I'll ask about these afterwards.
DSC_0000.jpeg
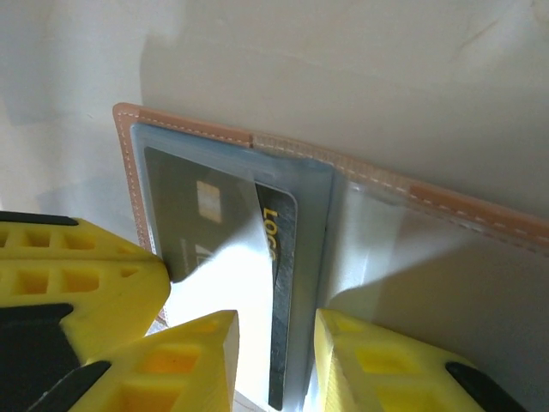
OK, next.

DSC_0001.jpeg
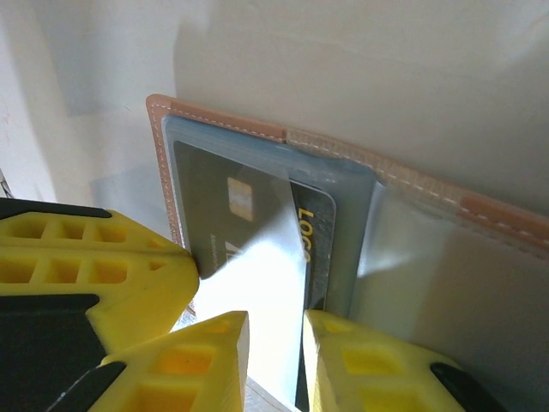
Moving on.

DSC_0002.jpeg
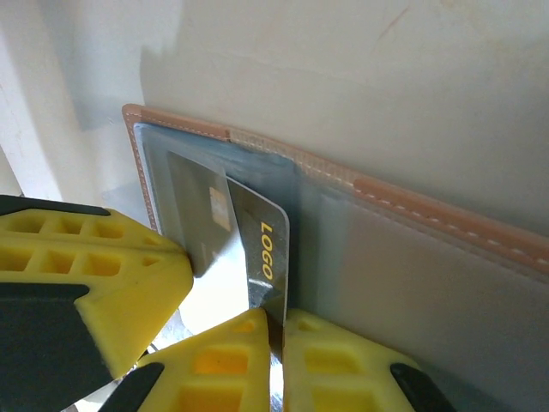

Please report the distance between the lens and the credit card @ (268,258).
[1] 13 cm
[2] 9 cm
[2] 9 cm
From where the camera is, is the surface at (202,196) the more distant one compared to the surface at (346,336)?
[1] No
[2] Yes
[2] Yes
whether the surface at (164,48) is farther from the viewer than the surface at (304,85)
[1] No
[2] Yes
[2] Yes
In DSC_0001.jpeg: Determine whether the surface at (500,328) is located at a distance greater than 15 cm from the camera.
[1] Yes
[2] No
[2] No
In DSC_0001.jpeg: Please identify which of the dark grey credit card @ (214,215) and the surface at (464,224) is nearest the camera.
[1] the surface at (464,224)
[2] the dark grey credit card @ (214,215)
[1] the surface at (464,224)
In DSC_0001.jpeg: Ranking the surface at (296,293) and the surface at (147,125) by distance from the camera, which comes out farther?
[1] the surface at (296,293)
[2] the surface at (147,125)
[2] the surface at (147,125)
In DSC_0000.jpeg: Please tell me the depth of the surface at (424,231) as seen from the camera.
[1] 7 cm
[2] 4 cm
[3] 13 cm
[1] 7 cm
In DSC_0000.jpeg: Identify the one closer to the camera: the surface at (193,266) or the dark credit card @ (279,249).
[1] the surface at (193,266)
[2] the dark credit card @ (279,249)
[2] the dark credit card @ (279,249)
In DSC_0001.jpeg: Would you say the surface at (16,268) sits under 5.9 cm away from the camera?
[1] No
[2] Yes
[1] No
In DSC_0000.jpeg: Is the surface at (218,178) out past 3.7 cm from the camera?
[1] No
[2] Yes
[2] Yes
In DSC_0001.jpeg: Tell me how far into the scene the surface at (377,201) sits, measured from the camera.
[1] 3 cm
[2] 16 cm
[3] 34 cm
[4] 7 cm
[4] 7 cm
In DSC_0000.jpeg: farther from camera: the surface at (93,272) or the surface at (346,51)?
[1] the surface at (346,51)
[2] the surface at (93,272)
[2] the surface at (93,272)
